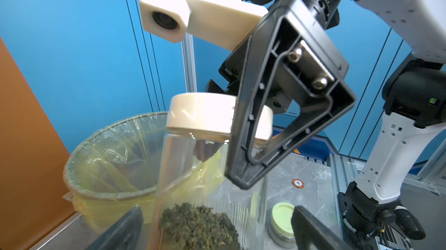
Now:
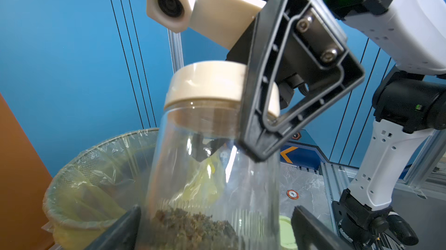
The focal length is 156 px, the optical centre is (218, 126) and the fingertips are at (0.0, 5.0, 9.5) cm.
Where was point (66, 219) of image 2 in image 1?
[84, 190]
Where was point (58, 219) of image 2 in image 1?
[77, 189]
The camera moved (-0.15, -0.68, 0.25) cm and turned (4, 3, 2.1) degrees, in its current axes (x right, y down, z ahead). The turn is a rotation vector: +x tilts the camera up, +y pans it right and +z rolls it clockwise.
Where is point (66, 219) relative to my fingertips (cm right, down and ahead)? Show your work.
Match in image 1: (84, 190)
Lens distortion: small
With the camera's turn undone = (84, 190) rotated by (-4, -3, -2.1) degrees = (67, 212)
Shift in y = 212 − 219 = -7 px, too small to triangulate
Depth by eye ≈ 20.3 cm
Right of the camera ≈ -19.8 cm
Down from the camera ≈ 11.5 cm
Offset = (right, down, depth) − fingertips = (-19.8, 11.5, 20.3) − (0.0, 5.0, 9.5) = (-19.8, 6.5, 10.8) cm
Would closing now pinch that exact spot? no
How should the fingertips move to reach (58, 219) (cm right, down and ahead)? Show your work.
Match in image 1: (77, 189)
Lens distortion: small
With the camera's turn undone = (77, 189) rotated by (-4, -3, -2.1) degrees = (59, 212)
Shift in y = 212 − 219 = -7 px, too small to triangulate
Depth by eye ≈ 20.5 cm
Right of the camera ≈ -21.0 cm
Down from the camera ≈ 11.5 cm
Offset = (right, down, depth) − fingertips = (-21.0, 11.5, 20.5) − (0.0, 5.0, 9.5) = (-21.0, 6.5, 11.0) cm
Would closing now pinch that exact spot? no
